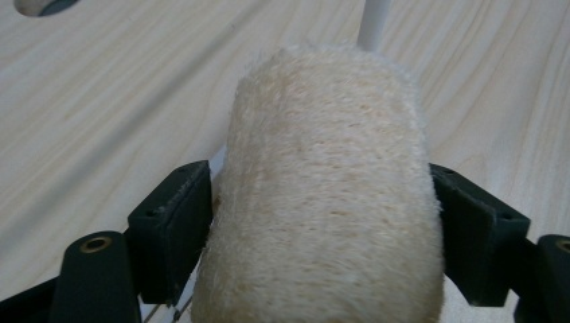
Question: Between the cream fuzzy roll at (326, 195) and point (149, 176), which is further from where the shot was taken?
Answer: Point (149, 176).

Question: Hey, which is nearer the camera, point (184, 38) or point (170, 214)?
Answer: Point (170, 214).

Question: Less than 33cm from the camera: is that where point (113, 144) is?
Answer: Yes.

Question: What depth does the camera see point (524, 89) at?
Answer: 15.1cm.

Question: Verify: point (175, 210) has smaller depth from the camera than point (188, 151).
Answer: Yes.

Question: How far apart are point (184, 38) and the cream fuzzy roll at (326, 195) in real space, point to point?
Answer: 15.8cm.

